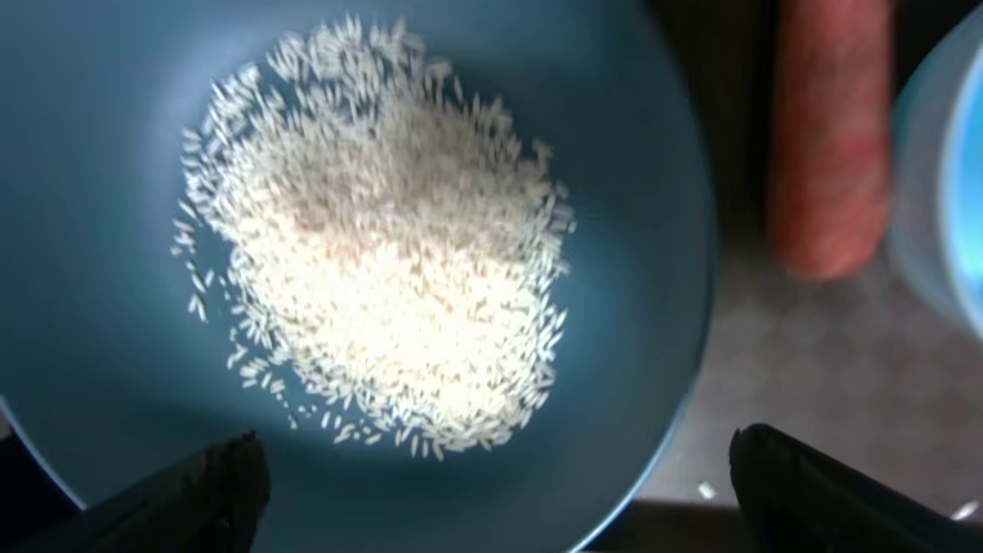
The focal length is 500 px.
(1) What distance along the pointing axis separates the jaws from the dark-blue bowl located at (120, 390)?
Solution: 2.5 inches
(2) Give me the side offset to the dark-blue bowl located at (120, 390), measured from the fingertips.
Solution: left by 5.0 inches
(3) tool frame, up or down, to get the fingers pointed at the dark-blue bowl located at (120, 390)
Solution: down
